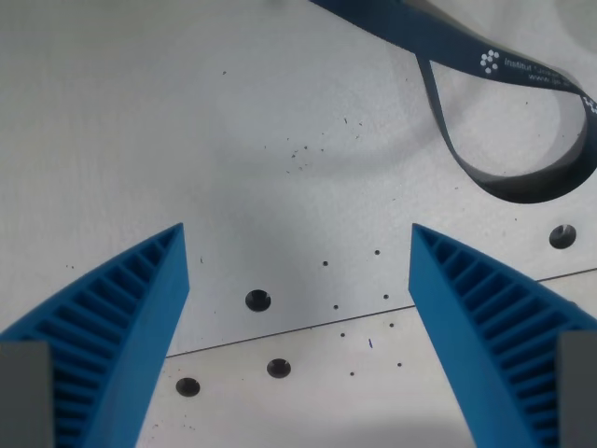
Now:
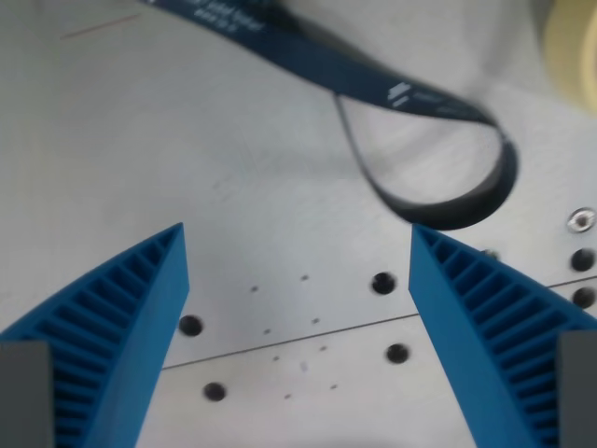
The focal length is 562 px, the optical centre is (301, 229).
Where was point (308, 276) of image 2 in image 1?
[380, 251]
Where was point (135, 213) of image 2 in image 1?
[211, 184]
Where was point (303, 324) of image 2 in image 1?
[372, 300]
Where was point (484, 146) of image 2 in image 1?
[571, 115]
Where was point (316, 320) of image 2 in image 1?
[386, 296]
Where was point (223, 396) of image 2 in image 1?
[287, 372]
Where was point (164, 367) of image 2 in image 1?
[230, 342]
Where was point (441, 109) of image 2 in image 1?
[532, 77]
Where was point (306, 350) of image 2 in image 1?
[373, 327]
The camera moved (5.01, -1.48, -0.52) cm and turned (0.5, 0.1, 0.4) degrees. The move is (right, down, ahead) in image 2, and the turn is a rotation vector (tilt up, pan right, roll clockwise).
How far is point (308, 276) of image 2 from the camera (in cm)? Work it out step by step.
In image 1: (380, 251)
Lens distortion: small
With the camera's turn undone = (380, 251) rotated by (-0.5, -0.1, -0.4) degrees = (379, 255)
Disparity in x = 379 - 308 = 71 px
Pixels from centre = 379 - 301 = 78 px
Depth = (focal length * move right - pixels from centre * move ahead) / disparity = (562 * 5.01 - 78 * (-0.52)) / 71 = (2815.62 - (-40.56)) / 71 = 2856.18 / 71 = 40.2 cm
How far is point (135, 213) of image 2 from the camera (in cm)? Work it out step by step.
In image 1: (211, 184)
Lens distortion: small
With the camera's turn undone = (211, 184) rotated by (-0.5, -0.1, -0.4) degrees = (210, 190)
Disparity in x = 210 - 135 = 75 px
Pixels from centre = 210 - 301 = -91 px
Depth = (focal length * move right - pixels from centre * move ahead) / disparity = (562 * 5.01 - (-91) * (-0.52)) / 75 = (2815.62 - 47.32) / 75 = 2768.3 / 75 = 36.9 cm
